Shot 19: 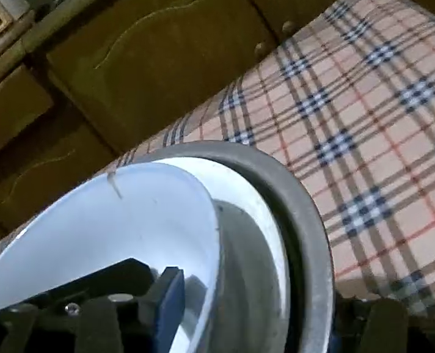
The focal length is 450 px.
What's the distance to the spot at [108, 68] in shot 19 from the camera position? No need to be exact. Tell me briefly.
Estimated at 0.80 m.
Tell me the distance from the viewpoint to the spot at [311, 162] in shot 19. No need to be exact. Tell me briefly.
Roughly 0.46 m from the viewpoint.
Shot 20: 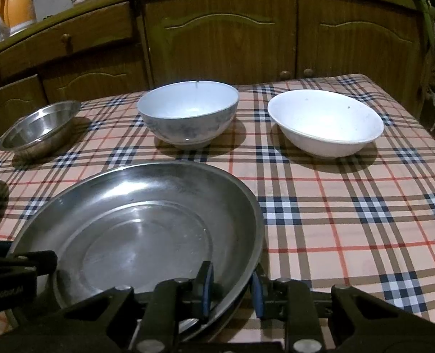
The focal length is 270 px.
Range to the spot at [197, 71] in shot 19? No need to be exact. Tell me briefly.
Close to 0.80 m.
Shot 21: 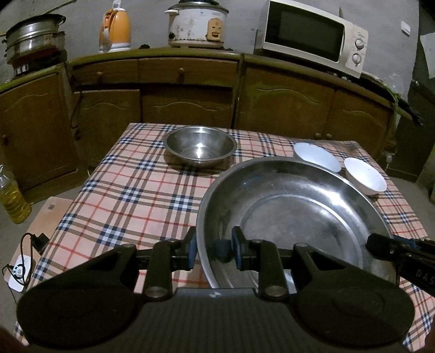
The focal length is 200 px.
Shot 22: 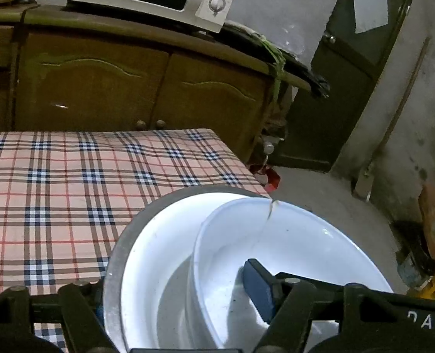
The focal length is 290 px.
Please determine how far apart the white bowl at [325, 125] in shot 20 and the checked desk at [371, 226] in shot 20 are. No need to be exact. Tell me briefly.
Approximately 0.18 m.
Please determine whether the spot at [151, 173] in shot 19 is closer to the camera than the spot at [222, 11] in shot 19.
Yep
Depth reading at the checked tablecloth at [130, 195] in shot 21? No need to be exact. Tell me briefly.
0.37 m.
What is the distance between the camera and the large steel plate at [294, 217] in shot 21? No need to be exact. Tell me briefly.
About 0.21 m.
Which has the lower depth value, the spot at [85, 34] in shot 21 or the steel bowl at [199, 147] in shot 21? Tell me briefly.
The steel bowl at [199, 147] in shot 21 is nearer.
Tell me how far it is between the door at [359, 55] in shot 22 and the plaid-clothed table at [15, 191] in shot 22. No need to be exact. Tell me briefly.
Looks like 2.08 m.
